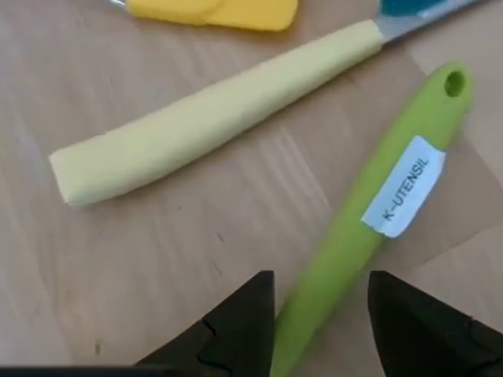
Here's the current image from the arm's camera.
Q1. Is the gripper going to be short of the cream-handled knife at [210, 117] even after moving 10 millimetres in the direction it points? Write 1 for yes and 0 for no.
A1. 1

Q2. Is the gripper lined up with the cream-handled knife at [210, 117] to within 40 millimetres? Write 1 for yes and 0 for no.
A2. 0

Q3. From fingertips to the green spoon at [359, 242], what's the distance? A rough figure will do. Say it as you would aloud.
A3. seventeen millimetres

